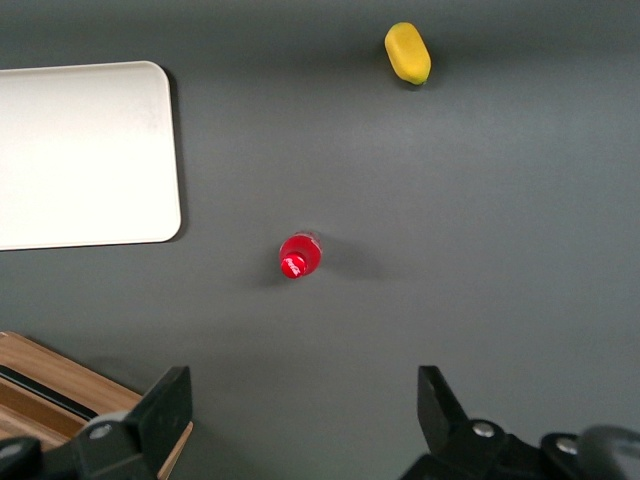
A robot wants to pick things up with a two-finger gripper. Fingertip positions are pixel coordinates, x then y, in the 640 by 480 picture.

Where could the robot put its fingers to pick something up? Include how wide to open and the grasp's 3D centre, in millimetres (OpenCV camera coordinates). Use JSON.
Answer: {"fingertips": [[272, 258], [322, 256]], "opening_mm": 58, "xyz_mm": [-32, 20, 458]}

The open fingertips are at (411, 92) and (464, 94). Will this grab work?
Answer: No

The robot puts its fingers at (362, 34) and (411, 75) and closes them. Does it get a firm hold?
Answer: No

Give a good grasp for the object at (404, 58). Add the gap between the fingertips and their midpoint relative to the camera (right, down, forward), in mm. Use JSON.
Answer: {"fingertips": [[381, 72], [426, 39]], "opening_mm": 78, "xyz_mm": [113, -263, 545]}

